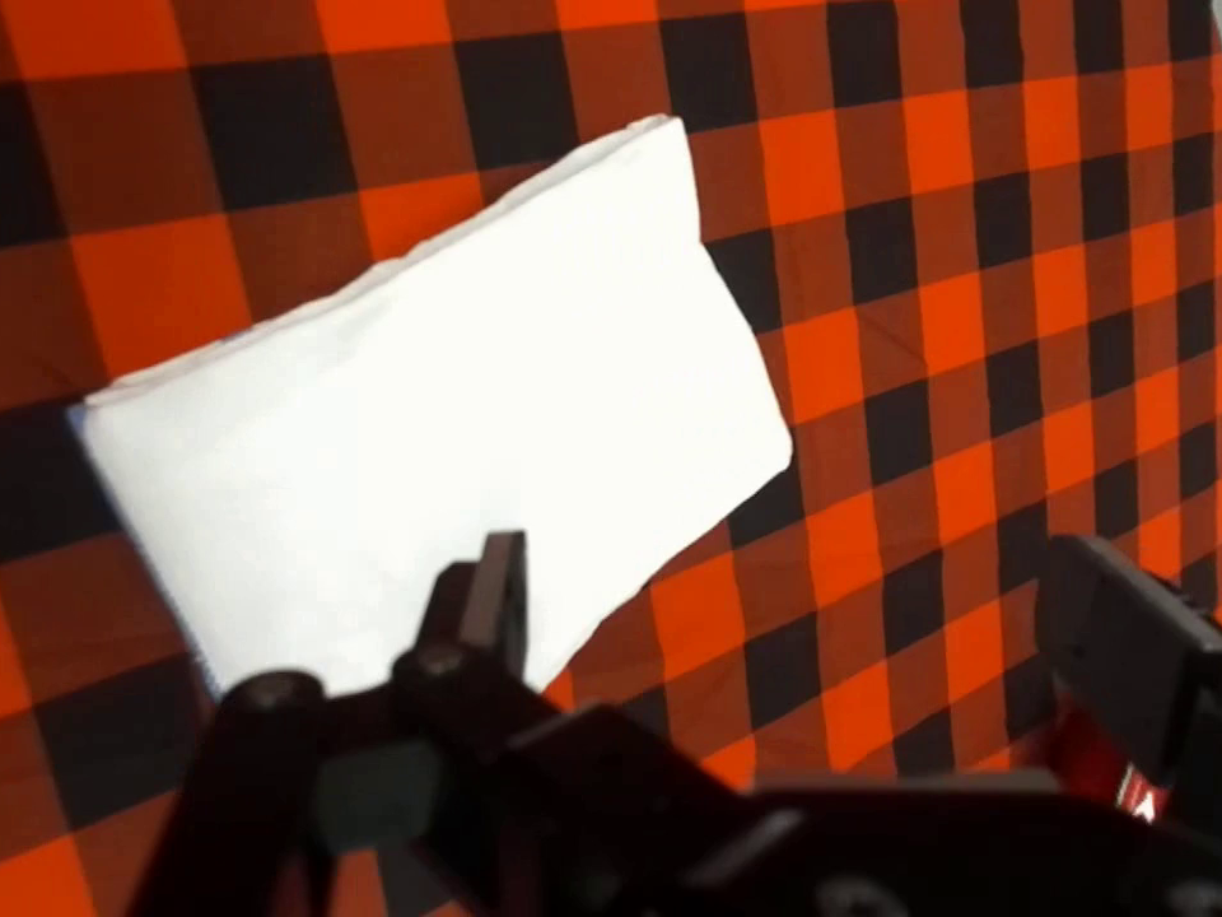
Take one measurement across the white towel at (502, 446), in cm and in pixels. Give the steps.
Physical size ≈ 21.6 cm
Opposite edges: (174, 612), (745, 324)
Size in the image = sqrt((745 - 174)^2 + (612 - 324)^2) = 640 px
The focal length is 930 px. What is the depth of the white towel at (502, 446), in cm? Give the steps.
Depth = focal length * physical size / size in the image = 930 * 21.6 / 640 = 31.4 cm
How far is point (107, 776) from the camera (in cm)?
26.8
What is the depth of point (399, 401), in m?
0.292
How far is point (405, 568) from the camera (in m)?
0.296
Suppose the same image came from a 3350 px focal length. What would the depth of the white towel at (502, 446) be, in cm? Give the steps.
Depth = focal length * physical size / size in the image = 3350 * 21.6 / 640 = 113.1 cm
